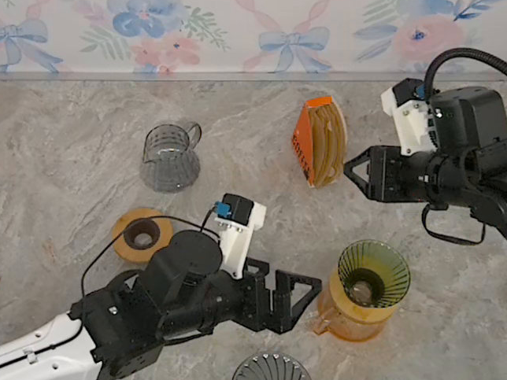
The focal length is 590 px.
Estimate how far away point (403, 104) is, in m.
0.699
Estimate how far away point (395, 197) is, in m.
0.690
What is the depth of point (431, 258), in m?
0.984
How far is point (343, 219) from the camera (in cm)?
103.2
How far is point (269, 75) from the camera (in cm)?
129.1
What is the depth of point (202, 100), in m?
1.215
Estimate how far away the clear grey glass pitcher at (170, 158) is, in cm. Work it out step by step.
Physical span ≈ 12.6 cm
Edges: (167, 194), (174, 123)
Span in pixels = √((174 - 167)² + (194 - 123)²) = 71 px
Depth = focal length · physical span / span in pixels = 590 · 12.6 / 71 = 104.7 cm
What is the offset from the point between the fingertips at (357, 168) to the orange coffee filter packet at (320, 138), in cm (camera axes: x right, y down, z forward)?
-0.1, -4.0, 26.1
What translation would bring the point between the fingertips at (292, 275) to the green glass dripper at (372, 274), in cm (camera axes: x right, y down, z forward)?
13.0, 2.3, 10.6
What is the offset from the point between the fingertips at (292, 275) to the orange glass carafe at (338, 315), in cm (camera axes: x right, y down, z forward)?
7.8, 7.9, 9.8
